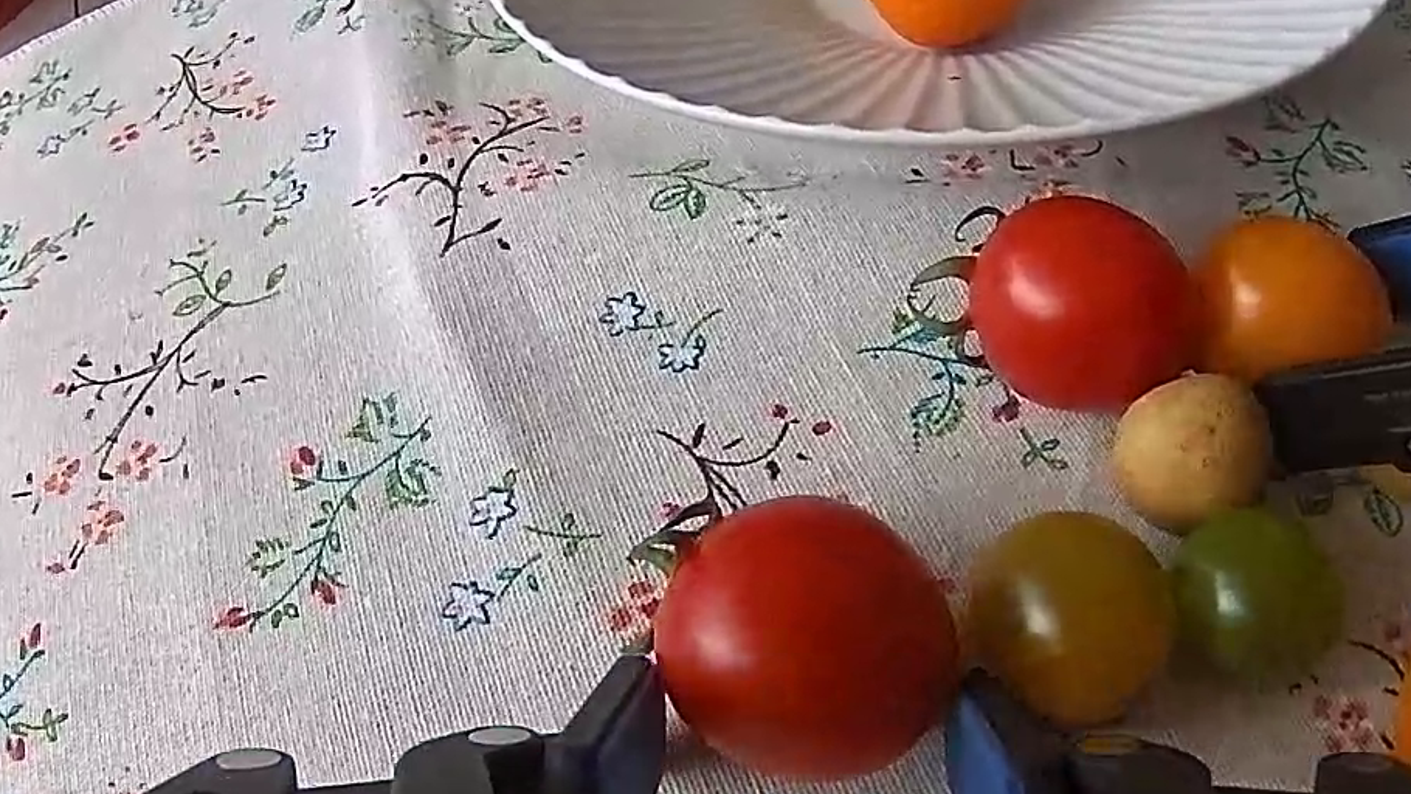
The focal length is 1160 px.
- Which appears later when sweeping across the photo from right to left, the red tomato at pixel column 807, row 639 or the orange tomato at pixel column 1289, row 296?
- the red tomato
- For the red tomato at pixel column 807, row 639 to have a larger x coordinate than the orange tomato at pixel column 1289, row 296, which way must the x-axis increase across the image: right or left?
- left
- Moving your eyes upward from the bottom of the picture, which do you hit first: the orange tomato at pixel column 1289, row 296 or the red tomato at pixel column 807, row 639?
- the red tomato
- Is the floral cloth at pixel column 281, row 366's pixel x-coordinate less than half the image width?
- yes
